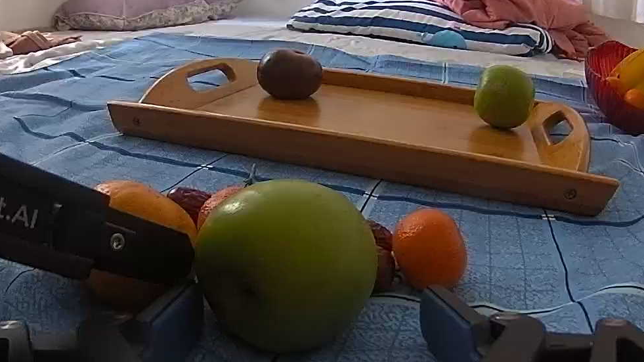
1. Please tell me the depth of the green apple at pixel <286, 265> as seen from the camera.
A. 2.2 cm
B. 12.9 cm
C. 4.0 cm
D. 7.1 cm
B
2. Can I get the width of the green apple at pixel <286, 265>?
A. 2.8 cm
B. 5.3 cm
B
